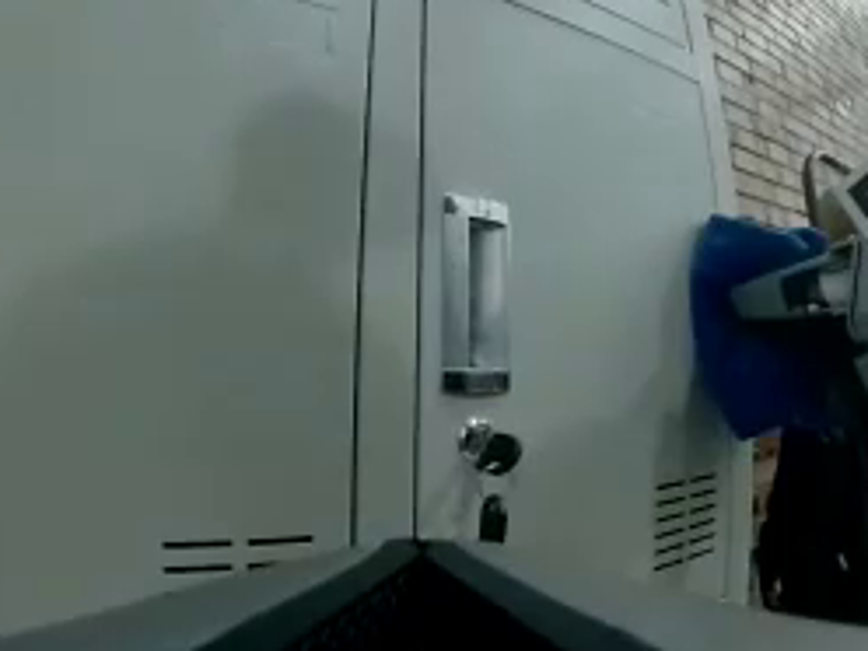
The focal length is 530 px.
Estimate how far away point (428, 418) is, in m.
0.261
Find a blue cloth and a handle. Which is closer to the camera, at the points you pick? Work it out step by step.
Blue cloth: at (768, 376), depth: about 31.7 cm
Handle: at (474, 232), depth: about 28.7 cm
Depths: 28.7 < 31.7
Answer: handle
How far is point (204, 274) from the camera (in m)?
0.224
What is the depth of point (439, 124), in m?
0.288
